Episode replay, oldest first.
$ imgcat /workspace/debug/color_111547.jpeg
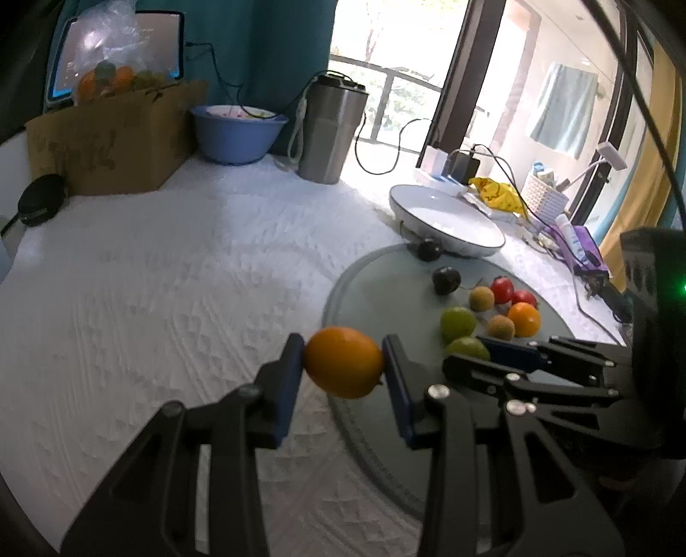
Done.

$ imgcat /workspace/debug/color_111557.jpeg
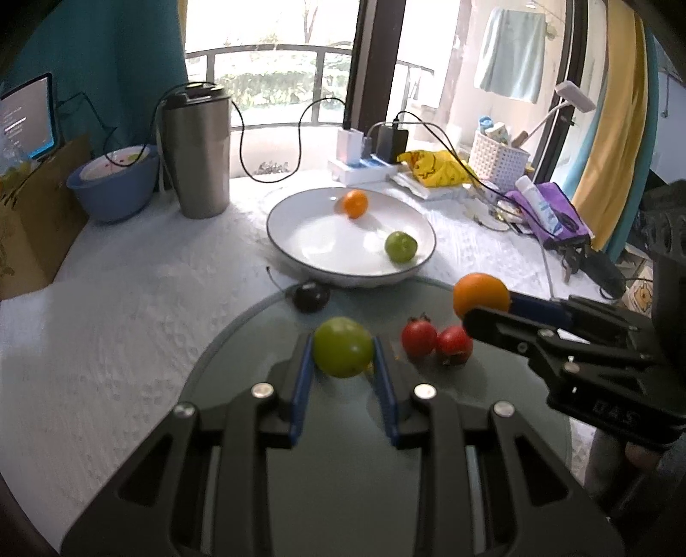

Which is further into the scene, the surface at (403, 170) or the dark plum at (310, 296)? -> It would be the surface at (403, 170).
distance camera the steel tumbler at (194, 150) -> About 23.8 cm.
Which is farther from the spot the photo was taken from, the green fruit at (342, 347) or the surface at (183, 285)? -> The surface at (183, 285) is farther.
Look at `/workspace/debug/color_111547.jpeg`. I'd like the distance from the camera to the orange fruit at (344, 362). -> The orange fruit at (344, 362) sits about 10.2 cm away.
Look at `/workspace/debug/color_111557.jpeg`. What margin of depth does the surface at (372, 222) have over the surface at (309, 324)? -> Just about 11.2 cm.
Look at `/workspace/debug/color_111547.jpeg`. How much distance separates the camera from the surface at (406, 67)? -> It's about 150.1 cm away.
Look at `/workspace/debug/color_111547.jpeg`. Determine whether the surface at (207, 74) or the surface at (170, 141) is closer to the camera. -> The surface at (170, 141) is the nearer one.
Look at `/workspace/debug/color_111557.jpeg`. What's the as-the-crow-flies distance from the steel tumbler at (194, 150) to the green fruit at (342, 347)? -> Estimated: 27.0 cm.
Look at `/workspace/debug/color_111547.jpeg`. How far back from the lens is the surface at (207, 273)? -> The camera is 18.7 cm from the surface at (207, 273).
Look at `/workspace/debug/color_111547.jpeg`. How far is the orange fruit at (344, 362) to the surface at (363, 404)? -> I get 5.6 cm.
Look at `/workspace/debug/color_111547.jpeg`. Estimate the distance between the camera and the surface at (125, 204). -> The camera is 22.5 cm from the surface at (125, 204).
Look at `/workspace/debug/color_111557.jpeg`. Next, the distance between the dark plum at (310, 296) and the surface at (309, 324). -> Somewhere around 2.3 cm.
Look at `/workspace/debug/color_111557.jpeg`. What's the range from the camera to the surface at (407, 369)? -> 9.2 cm, roughly.
